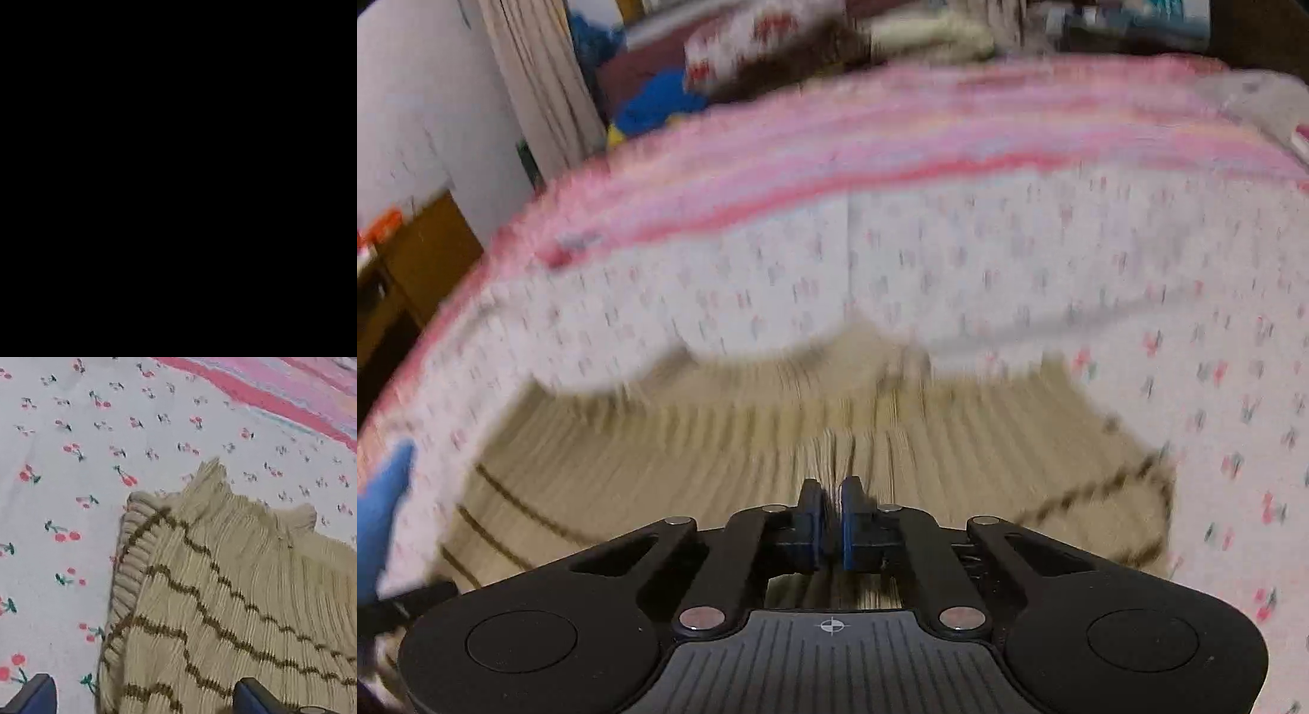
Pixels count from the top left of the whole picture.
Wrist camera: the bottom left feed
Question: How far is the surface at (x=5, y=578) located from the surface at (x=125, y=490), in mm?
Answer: 106mm

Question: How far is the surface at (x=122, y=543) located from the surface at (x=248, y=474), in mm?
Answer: 170mm

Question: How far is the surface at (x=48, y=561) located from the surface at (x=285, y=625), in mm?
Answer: 117mm

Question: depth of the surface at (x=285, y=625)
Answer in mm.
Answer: 221mm

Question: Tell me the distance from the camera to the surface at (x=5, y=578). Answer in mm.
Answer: 192mm

